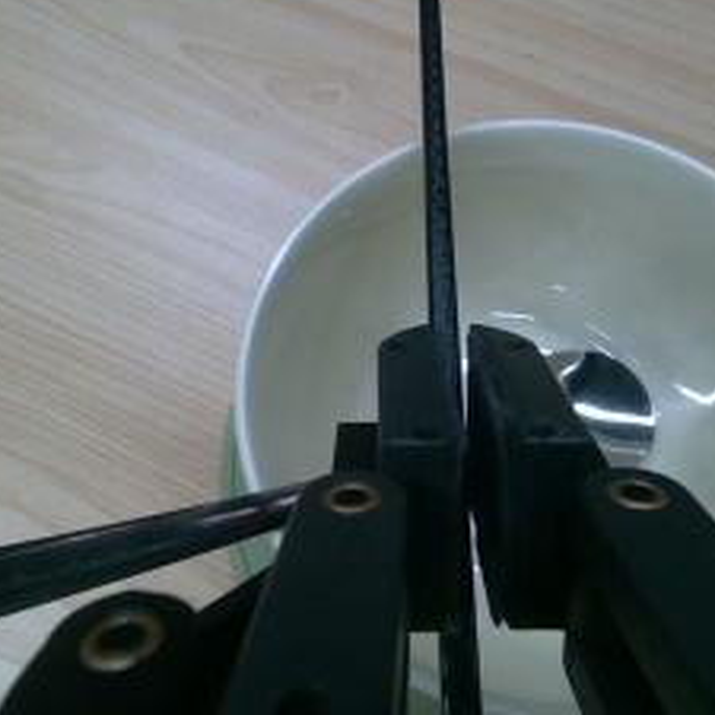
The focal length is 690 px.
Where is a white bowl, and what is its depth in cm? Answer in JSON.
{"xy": [624, 258], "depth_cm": 17.1}
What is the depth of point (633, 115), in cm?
24.5
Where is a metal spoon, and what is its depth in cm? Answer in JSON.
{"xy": [605, 392], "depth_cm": 17.6}
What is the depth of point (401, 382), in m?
0.09
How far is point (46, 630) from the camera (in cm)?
18.0
